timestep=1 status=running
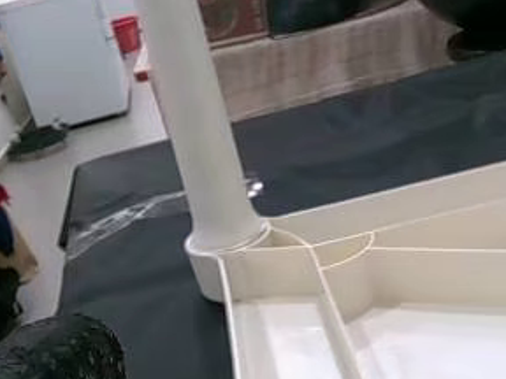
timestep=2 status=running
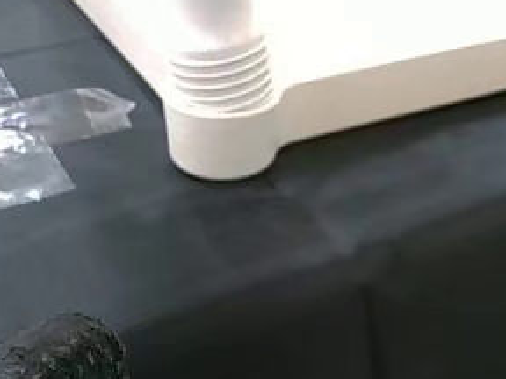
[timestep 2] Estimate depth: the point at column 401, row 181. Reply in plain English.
The distance from the camera to the point at column 401, row 181 comes out to 306 millimeters.
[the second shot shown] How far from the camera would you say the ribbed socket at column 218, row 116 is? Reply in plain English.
The estimated depth of the ribbed socket at column 218, row 116 from the camera is 302 millimeters.
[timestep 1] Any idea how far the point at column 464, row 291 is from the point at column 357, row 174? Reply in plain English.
The 3D distance between the point at column 464, row 291 and the point at column 357, row 174 comes to 230 millimeters.
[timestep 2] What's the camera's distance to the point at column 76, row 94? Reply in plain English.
In camera coordinates, the point at column 76, row 94 has a depth of 385 millimeters.
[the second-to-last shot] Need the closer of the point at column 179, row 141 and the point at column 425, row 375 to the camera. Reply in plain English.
Of the point at column 179, row 141 and the point at column 425, row 375, the camera is closer to the point at column 425, row 375.
